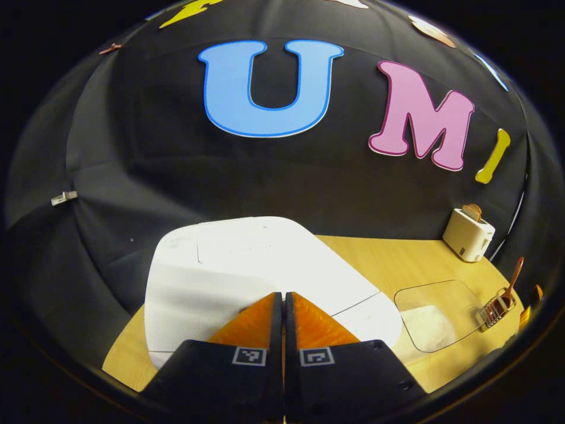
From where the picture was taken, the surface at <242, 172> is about 46 centimetres away.
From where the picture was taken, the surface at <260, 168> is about 45 centimetres away.
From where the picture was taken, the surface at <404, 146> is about 38 centimetres away.
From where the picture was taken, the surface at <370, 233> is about 58 centimetres away.
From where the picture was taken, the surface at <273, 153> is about 43 centimetres away.
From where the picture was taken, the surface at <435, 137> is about 34 centimetres away.
